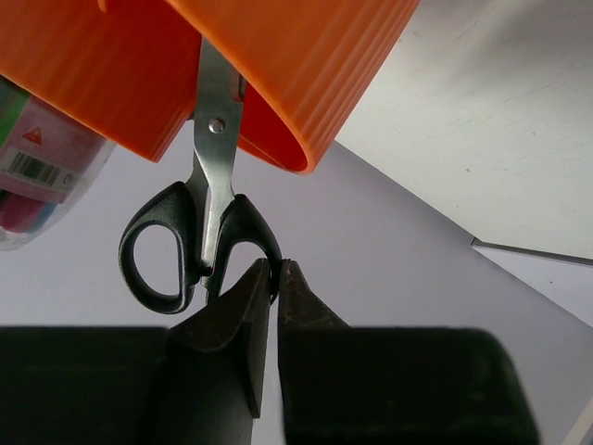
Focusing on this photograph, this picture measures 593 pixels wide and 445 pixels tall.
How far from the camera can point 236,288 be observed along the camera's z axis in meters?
0.107

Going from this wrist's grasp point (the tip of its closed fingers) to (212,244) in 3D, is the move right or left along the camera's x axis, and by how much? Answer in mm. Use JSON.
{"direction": "left", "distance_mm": 26}

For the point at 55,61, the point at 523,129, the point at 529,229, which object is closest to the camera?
the point at 55,61

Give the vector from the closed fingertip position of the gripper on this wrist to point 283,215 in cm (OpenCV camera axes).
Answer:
(-0.2, -3.1, 32.8)

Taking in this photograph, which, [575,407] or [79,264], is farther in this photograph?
[575,407]

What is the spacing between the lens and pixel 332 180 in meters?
0.478

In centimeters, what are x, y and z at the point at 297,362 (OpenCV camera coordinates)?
(0.1, 1.2, 3.2)

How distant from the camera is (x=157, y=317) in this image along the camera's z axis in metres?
0.476

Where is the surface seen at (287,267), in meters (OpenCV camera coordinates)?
(-0.001, 0.015, 0.130)

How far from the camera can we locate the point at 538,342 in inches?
20.10

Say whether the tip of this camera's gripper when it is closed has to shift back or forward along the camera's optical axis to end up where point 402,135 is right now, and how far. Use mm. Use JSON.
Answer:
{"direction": "forward", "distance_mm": 157}

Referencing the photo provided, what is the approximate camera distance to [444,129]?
0.826 ft

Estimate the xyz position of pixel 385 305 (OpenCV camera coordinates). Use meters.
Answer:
(0.131, 0.108, 0.494)

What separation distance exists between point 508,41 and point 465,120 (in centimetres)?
7.7

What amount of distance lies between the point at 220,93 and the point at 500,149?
196 millimetres

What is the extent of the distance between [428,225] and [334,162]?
15.4 cm

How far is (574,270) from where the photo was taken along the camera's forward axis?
340 millimetres

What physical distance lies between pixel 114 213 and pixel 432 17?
0.425 m

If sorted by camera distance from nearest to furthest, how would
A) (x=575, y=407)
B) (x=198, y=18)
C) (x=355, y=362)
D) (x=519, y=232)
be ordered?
(x=355, y=362), (x=198, y=18), (x=519, y=232), (x=575, y=407)

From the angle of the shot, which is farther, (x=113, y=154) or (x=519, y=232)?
(x=113, y=154)

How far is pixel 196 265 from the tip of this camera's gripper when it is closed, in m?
0.034

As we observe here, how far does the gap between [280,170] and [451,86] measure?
290mm

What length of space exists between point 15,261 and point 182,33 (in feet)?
1.635

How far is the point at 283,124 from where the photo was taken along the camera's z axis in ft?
0.481

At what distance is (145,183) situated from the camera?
0.464 meters

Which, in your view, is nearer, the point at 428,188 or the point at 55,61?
the point at 55,61

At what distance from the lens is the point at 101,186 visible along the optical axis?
1.511ft
